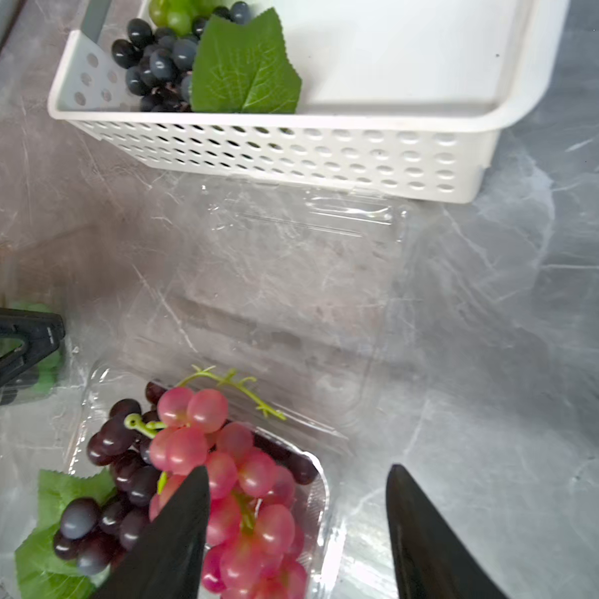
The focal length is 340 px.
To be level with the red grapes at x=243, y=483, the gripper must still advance 1.7 in.
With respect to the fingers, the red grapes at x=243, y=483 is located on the left.
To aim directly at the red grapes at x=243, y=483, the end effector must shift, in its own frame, down.
